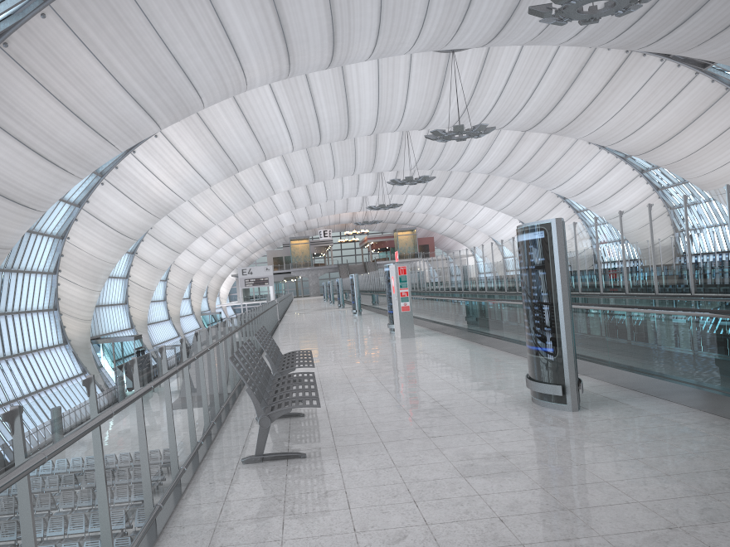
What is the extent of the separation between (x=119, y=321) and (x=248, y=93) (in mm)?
27799

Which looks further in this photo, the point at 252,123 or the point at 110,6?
the point at 252,123

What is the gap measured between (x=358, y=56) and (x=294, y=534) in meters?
31.0

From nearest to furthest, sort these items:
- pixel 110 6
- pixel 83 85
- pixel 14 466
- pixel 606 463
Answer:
pixel 14 466, pixel 606 463, pixel 110 6, pixel 83 85

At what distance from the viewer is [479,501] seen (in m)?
4.57

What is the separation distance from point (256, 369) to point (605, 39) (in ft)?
105

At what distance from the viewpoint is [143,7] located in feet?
81.4

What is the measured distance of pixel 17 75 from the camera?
81.1 ft

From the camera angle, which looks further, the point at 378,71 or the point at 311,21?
the point at 378,71

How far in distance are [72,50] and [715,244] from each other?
2250 centimetres

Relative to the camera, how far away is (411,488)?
4.96 m

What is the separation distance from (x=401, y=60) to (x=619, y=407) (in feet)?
125

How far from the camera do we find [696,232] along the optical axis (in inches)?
378

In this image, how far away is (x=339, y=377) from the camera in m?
11.3

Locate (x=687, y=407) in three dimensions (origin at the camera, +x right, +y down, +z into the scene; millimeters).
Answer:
(3000, 1249, 6928)

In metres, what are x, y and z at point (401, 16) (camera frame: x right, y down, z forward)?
(1.43, -10.25, 29.49)

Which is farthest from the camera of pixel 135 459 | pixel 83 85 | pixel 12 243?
pixel 12 243

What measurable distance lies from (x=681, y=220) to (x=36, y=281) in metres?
39.5

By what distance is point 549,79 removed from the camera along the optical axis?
149 feet

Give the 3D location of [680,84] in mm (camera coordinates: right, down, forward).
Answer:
(19086, -11414, 45270)

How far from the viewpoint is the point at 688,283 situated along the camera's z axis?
989 cm

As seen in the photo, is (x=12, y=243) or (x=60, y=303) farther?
(x=60, y=303)

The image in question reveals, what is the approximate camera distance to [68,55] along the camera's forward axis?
2505 centimetres
